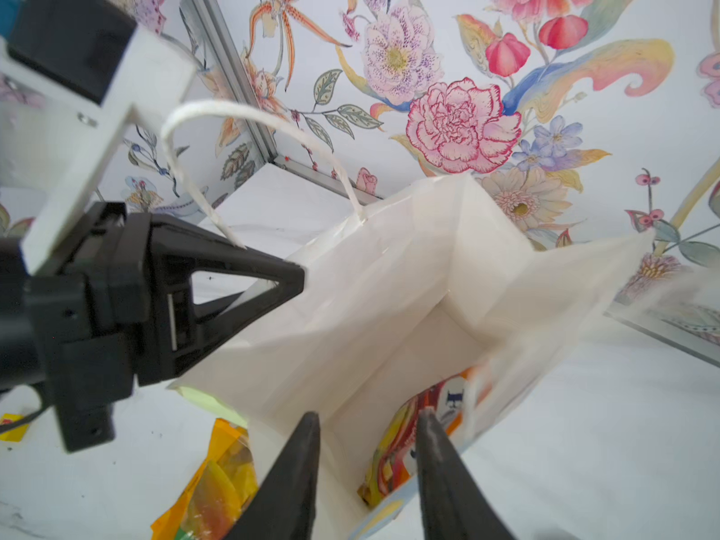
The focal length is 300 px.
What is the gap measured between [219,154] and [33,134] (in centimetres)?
59.1

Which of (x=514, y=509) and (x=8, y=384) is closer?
(x=8, y=384)

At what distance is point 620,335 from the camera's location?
0.386 m

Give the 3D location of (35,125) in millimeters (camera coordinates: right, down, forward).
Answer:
(-113, -47, 105)

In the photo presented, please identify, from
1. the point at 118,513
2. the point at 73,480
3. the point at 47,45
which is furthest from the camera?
the point at 73,480

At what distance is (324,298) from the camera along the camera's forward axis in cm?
21.4

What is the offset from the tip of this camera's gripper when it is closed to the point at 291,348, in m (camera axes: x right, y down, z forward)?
(-0.049, 0.006, 0.124)

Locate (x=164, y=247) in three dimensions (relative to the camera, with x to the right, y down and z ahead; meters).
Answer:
(-0.083, -0.009, 0.130)

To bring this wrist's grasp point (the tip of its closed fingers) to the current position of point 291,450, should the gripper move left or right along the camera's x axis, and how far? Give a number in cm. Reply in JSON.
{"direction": "left", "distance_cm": 1.8}

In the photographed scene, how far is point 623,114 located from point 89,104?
0.413 metres

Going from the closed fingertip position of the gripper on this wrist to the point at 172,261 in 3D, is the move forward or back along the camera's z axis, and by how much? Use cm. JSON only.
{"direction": "forward", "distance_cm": 3.6}

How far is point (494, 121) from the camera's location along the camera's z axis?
369 mm

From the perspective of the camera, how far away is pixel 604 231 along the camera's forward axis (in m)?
0.383

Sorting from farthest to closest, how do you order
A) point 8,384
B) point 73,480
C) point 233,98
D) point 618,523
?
1. point 233,98
2. point 73,480
3. point 618,523
4. point 8,384

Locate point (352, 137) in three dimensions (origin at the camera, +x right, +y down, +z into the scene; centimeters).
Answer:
(-1.4, -22.3, 53.1)

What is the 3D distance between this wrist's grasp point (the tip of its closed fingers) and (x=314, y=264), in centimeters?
11.0

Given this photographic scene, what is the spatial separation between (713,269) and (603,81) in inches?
9.73

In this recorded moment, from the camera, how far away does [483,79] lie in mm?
341

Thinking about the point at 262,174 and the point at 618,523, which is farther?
the point at 262,174

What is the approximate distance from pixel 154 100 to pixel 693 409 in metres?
0.541

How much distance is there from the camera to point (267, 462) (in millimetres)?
174

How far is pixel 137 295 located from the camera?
108 millimetres

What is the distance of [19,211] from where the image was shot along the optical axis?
438 millimetres

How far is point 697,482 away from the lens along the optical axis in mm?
308

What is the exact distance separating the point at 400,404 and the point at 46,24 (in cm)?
38.6

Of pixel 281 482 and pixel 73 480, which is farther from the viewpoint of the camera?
pixel 73 480

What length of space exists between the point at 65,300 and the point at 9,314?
0.037 metres
